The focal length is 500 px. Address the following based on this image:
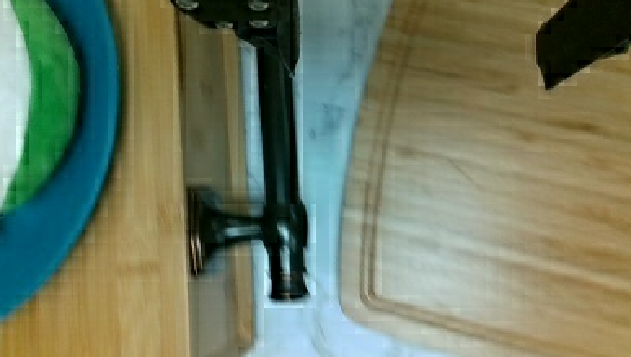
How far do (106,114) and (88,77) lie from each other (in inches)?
0.99

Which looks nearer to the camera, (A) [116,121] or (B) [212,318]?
(A) [116,121]

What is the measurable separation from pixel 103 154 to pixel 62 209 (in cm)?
3.6

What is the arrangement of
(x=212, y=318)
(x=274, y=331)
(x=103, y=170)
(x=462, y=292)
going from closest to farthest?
(x=103, y=170) → (x=212, y=318) → (x=462, y=292) → (x=274, y=331)

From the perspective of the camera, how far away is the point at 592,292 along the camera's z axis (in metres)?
0.33

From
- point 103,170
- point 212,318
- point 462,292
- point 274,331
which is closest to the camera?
point 103,170

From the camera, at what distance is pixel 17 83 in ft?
0.71

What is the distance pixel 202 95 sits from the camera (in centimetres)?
31.6

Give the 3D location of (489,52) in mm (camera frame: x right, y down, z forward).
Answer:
(121, -87, 349)

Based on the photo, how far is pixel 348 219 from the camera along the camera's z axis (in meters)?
0.35

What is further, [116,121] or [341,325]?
[341,325]

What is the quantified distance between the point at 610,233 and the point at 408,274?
134 mm

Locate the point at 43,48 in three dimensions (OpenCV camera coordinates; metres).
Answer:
(-0.121, -0.058, 0.224)

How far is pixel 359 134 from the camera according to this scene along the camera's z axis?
35.8 cm

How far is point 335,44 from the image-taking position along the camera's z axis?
380mm

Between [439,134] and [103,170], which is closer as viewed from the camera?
[103,170]

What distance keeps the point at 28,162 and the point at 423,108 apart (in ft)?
0.80

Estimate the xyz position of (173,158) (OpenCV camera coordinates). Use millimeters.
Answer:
(-72, -10, 257)

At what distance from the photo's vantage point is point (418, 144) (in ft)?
1.15

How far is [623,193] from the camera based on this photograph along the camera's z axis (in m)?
0.33

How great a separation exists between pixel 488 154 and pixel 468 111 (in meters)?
0.03

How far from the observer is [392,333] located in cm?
34.7

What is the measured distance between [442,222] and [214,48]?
0.20 meters
